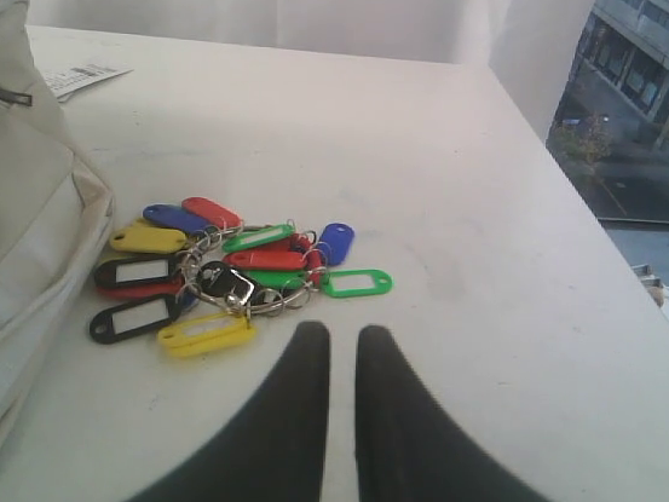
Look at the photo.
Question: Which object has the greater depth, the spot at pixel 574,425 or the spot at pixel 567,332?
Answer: spot at pixel 567,332

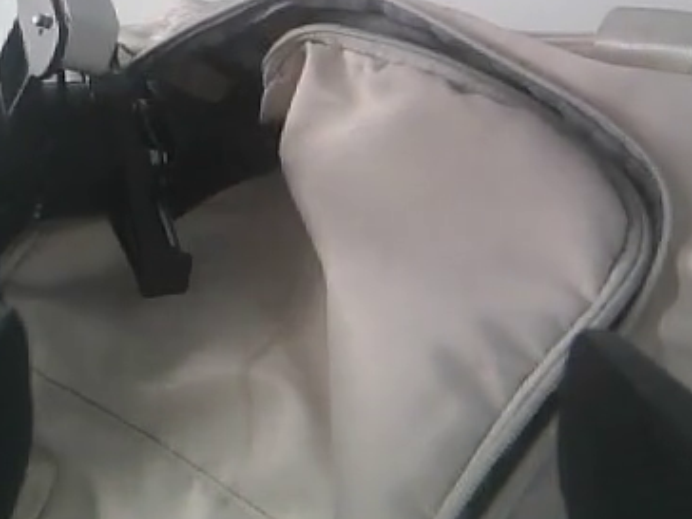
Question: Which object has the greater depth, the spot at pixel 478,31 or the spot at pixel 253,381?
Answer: spot at pixel 253,381

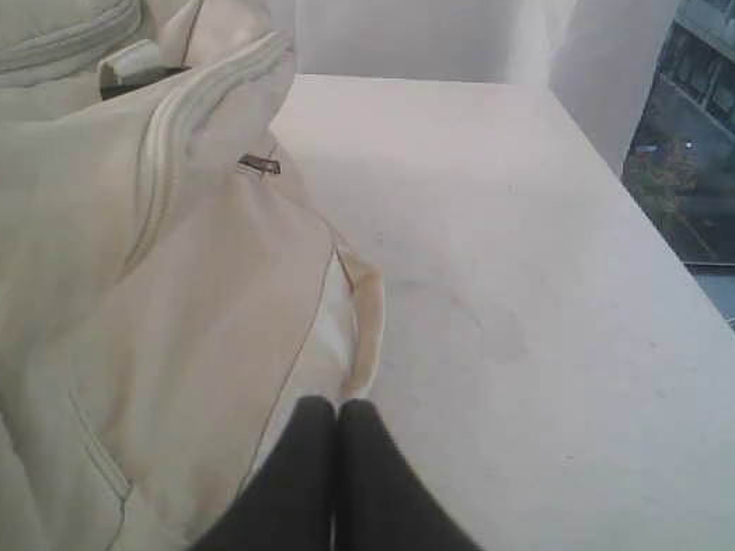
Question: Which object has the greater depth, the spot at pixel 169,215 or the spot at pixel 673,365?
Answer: spot at pixel 673,365

